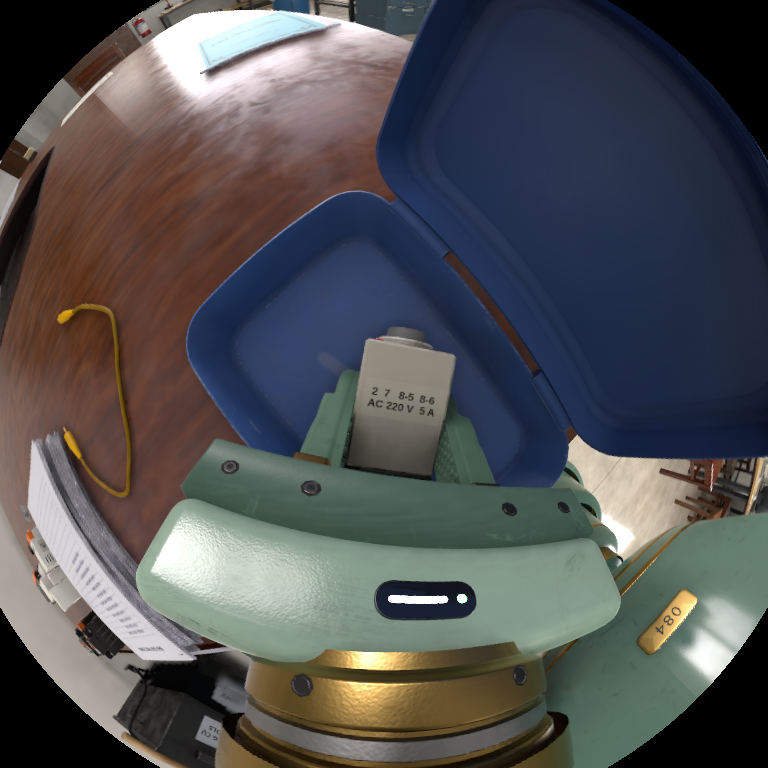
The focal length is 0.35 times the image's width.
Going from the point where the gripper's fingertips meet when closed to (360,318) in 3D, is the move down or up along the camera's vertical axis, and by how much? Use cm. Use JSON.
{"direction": "up", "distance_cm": 4.5}

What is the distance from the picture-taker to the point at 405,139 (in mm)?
99

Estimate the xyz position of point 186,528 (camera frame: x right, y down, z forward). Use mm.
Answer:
(-38, 28, 37)

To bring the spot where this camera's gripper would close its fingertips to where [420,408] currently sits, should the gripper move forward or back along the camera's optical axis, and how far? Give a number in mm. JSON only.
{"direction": "back", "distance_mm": 39}

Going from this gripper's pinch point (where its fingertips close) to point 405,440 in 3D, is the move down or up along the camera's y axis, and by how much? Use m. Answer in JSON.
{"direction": "down", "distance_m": 0.019}

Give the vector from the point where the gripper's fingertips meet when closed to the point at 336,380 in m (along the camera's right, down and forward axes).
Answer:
(-0.035, -0.008, 0.008)

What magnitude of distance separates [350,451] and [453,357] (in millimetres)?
60

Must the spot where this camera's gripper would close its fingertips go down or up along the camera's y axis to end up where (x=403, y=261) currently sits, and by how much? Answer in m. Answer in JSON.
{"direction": "up", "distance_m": 0.080}

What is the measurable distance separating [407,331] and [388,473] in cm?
6.9

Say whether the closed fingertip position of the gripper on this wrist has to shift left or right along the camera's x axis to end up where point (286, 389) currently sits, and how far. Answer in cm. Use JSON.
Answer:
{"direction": "left", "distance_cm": 6.7}

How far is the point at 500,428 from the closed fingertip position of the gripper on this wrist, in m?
0.08

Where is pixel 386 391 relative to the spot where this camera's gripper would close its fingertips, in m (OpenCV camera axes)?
(-0.005, -0.002, -0.040)

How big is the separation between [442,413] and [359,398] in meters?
0.04

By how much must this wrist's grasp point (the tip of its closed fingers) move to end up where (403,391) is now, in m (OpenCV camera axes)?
(0.002, -0.002, -0.040)

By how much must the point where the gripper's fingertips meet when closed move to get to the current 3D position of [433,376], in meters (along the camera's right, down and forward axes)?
(0.015, -0.009, -0.039)

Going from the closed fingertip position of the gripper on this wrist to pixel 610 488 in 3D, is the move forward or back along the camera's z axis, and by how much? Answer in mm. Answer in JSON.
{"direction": "forward", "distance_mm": 873}

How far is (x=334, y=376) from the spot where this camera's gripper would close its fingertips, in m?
0.04

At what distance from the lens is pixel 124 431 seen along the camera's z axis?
15.5 cm

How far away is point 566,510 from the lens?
60 millimetres

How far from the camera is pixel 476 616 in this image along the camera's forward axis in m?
0.03
